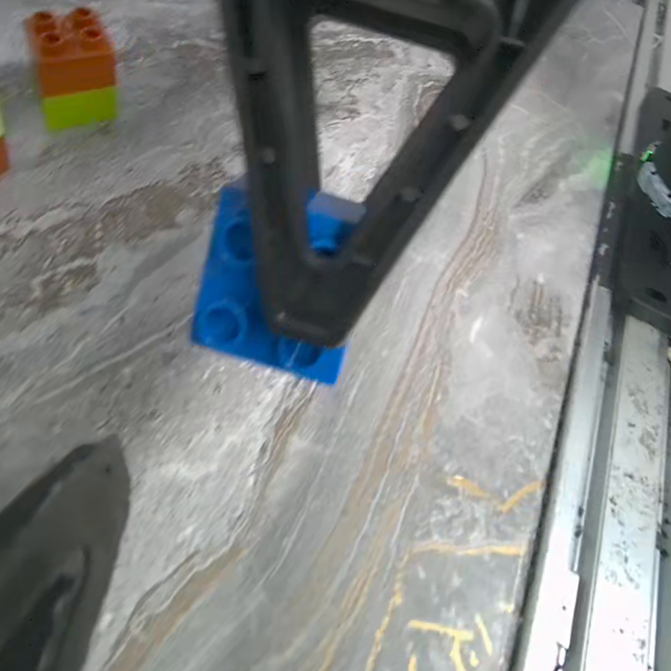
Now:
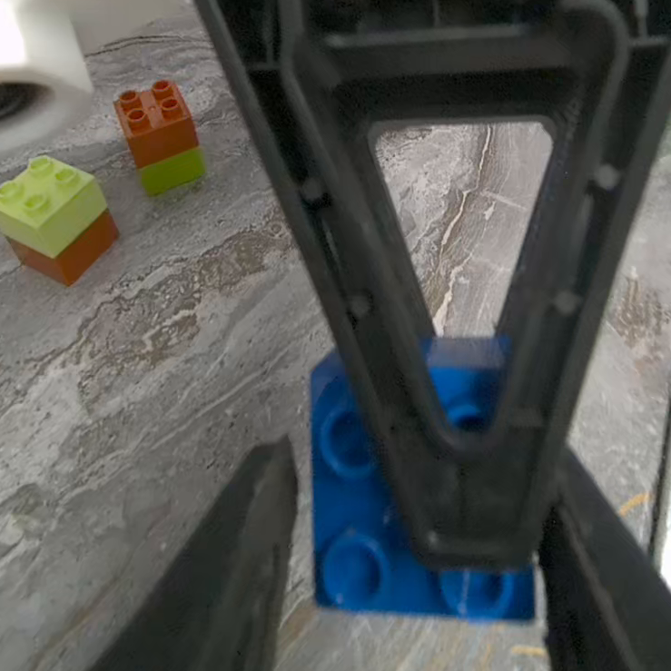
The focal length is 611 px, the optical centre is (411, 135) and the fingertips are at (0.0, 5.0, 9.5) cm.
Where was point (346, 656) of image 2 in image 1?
[240, 630]
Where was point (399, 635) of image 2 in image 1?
[297, 608]
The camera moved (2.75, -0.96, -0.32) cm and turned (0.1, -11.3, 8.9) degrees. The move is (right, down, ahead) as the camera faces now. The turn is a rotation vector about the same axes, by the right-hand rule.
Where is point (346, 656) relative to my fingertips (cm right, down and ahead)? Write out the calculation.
In image 1: (240, 630)
Lens distortion: small
Without the rotation = (240, 630) rotated by (-0.1, 11.3, -8.9) degrees = (440, 631)
Disparity in x = 440 - 346 = 94 px
Pixels from centre = 440 - 411 = 29 px
Depth = (focal length * move right - pixels from centre * move ahead) / disparity = (611 * 2.75 - 29 * (-0.32)) / 94 = (1680.25 - (-9.28)) / 94 = 1689.53 / 94 = 18.0 cm
Right of the camera ≈ -1.9 cm
Down from the camera ≈ 14.5 cm
Offset = (right, down, depth) - fingertips = (-1.9, 14.5, 18.0) - (0.0, 5.0, 9.5) = (-1.9, 9.5, 8.5) cm
Between the fingers? no
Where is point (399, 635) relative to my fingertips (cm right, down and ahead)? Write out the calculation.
In image 1: (297, 608)
Lens distortion: small
Without the rotation = (297, 608) rotated by (-0.1, 11.3, -8.9) degrees = (492, 610)
Disparity in x = 492 - 399 = 93 px
Pixels from centre = 492 - 411 = 81 px
Depth = (focal length * move right - pixels from centre * move ahead) / disparity = (611 * 2.75 - 81 * (-0.32)) / 93 = (1680.25 - (-25.92)) / 93 = 1706.17 / 93 = 18.3 cm
Right of the camera ≈ -0.4 cm
Down from the camera ≈ 14.1 cm
Offset = (right, down, depth) - fingertips = (-0.4, 14.1, 18.3) - (0.0, 5.0, 9.5) = (-0.4, 9.1, 8.8) cm
Between the fingers? no
